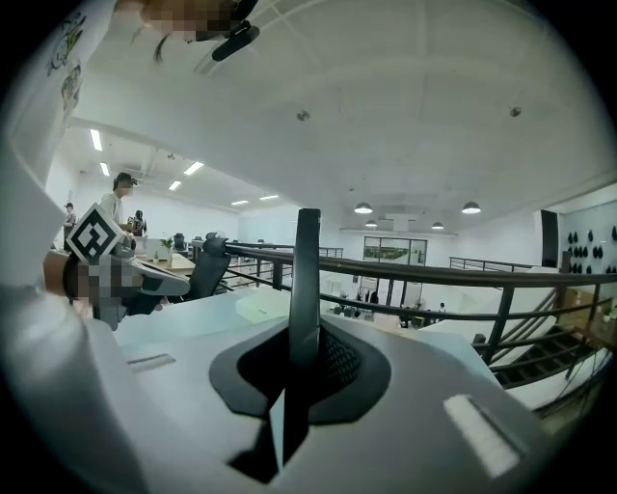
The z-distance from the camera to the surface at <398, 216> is 5.11 m.
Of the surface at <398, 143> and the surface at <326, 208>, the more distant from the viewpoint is the surface at <326, 208>.
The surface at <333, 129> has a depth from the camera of 2.46 m.
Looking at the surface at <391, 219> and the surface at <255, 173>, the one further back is the surface at <391, 219>.
